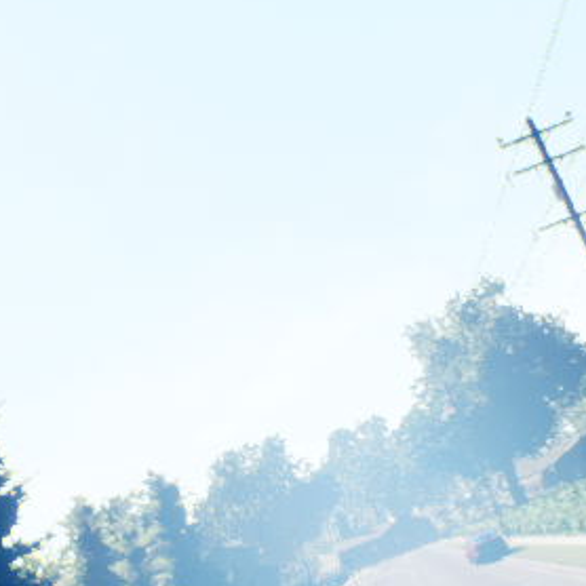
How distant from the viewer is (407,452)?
72.7 meters

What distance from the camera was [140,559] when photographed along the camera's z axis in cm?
7306

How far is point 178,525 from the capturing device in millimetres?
57499

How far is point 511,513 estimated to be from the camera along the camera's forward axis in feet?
146

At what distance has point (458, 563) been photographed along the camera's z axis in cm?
4066

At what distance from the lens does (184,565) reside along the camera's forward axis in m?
56.1
